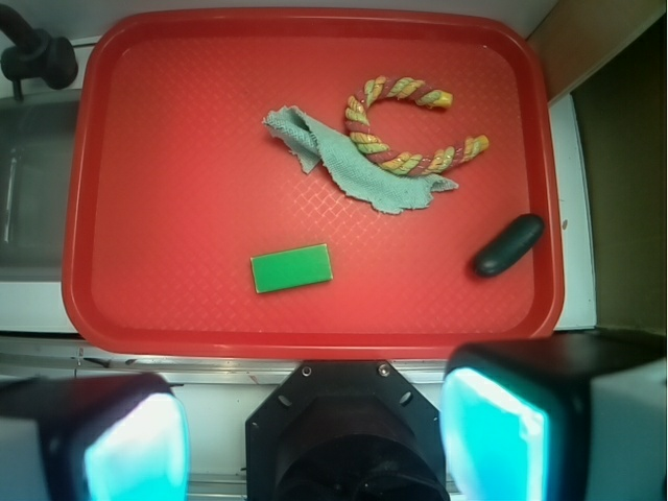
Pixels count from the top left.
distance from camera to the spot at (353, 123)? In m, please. The spot at (353, 123) is at a depth of 0.290m.
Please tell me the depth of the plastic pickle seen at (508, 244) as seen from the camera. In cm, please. From where the picture was taken, the plastic pickle seen at (508, 244) is about 28.0cm away.
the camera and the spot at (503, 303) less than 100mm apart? nope
